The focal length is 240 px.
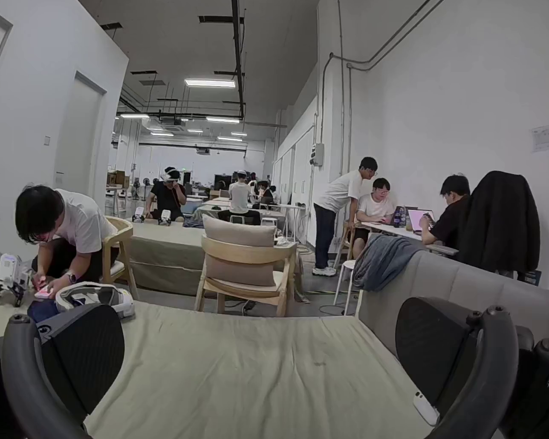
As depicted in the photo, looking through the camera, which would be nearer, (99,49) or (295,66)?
(99,49)

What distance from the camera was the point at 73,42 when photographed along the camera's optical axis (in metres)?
1.623

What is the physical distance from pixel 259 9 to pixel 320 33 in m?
1.723

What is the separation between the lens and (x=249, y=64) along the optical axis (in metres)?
6.821

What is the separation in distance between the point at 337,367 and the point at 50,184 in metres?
3.121

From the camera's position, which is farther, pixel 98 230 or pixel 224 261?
pixel 224 261

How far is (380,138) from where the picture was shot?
3176mm

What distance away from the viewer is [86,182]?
2739 millimetres

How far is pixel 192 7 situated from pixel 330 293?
641.4 centimetres

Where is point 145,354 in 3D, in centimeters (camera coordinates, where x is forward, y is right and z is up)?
(60.6, -37.7, -42.6)

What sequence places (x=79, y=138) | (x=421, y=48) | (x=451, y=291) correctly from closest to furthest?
(x=451, y=291) → (x=421, y=48) → (x=79, y=138)

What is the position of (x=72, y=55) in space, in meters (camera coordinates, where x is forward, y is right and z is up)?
(1.692, -2.380, 1.829)

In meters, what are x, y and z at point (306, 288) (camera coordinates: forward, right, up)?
(2.563, 0.349, -0.745)

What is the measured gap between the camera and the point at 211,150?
7461 millimetres

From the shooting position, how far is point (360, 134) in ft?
11.552

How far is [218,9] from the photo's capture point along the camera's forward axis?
4.126 metres

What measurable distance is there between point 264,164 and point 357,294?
6.089 metres

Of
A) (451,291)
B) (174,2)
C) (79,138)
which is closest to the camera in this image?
(451,291)

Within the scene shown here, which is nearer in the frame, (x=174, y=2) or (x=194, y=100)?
(x=174, y=2)

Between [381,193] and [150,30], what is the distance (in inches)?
276.27

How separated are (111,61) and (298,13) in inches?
172.52

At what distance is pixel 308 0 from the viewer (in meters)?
3.808

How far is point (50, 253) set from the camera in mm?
918
